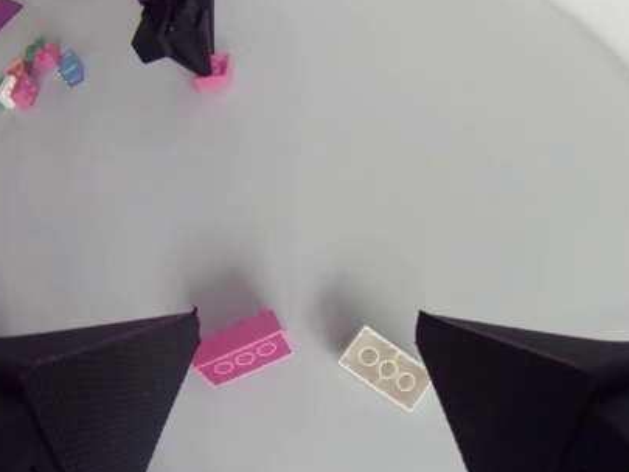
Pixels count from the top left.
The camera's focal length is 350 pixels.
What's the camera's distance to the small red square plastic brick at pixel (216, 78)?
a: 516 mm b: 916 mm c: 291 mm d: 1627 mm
c
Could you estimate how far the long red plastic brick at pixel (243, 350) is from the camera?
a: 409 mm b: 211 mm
b
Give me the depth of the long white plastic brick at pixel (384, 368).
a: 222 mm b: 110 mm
a
